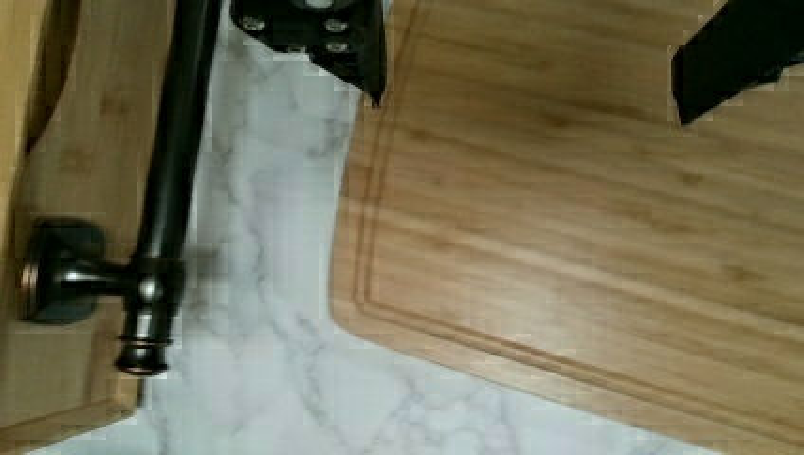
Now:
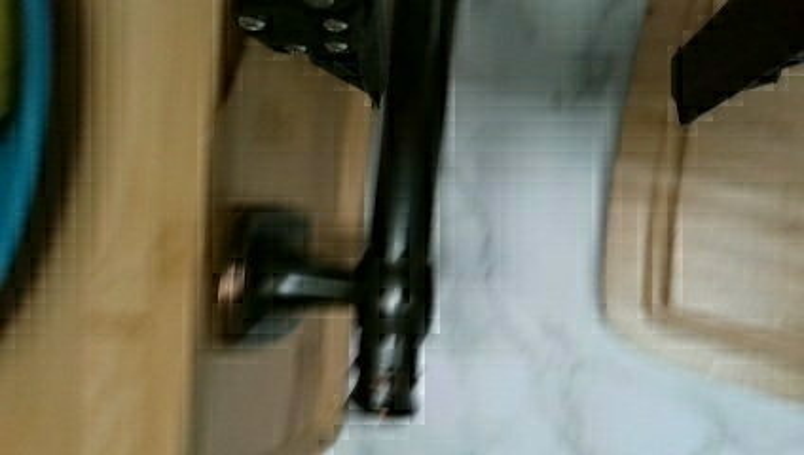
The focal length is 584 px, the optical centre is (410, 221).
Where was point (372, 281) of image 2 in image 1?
[135, 269]
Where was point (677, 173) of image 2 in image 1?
[376, 206]
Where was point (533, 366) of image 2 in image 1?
[288, 347]
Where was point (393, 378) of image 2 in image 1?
[150, 341]
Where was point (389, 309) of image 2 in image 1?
[144, 290]
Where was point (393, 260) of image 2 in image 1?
[153, 254]
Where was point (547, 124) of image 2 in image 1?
[303, 170]
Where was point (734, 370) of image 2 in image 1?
[409, 342]
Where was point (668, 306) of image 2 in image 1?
[369, 298]
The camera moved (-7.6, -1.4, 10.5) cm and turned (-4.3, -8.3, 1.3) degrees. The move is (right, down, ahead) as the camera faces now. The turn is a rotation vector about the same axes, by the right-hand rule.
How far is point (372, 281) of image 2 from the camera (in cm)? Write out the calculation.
Same point in image 1: (135, 269)
Lens distortion: small
Without the rotation = (135, 269) rotated by (4.3, 8.3, -1.3) degrees = (234, 229)
Disparity in x = 234 − 372 = -138 px
Pixels from centre = 234 − 410 = -176 px
Depth = (focal length × move right − pixels from centre × move ahead) ÷ disparity = (584 × (-7.6) − (-176) × 10.5) ÷ (-138) = (-4438.4 − (-1848)) ÷ (-138) = -2590.4 ÷ (-138) = 18.8 cm
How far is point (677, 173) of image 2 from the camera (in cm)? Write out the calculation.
Same point in image 1: (376, 206)
Lens distortion: small
Without the rotation = (376, 206) rotated by (4.3, 8.3, -1.3) degrees = (460, 162)
Disparity in x = 460 − 677 = -217 px
Pixels from centre = 460 − 410 = 50 px
Depth = (focal length × move right − pixels from centre × move ahead) ÷ disparity = (584 × (-7.6) − 50 × 10.5) ÷ (-217) = (-4438.4 − 525) ÷ (-217) = -4963.4 ÷ (-217) = 22.9 cm
